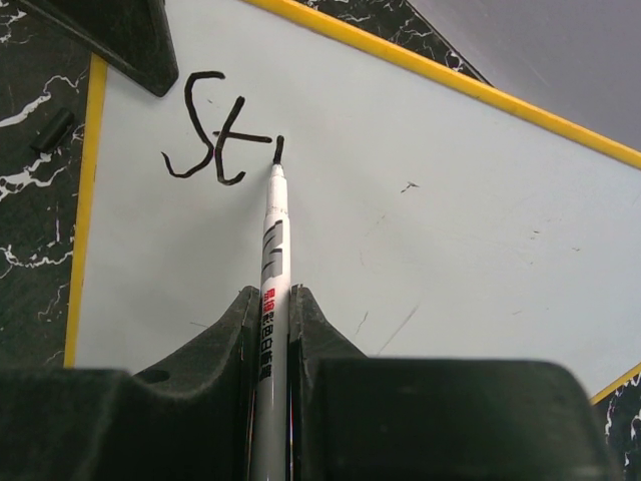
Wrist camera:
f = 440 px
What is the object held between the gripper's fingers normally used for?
writing or drawing
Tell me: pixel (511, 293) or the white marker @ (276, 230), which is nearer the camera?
the white marker @ (276, 230)
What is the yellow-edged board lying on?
The board is on a dark marbled surface with white veins.
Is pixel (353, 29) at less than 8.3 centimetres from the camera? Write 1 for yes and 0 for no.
0
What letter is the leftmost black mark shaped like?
the letter S
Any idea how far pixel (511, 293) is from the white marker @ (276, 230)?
14.6 centimetres
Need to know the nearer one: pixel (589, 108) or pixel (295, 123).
pixel (295, 123)
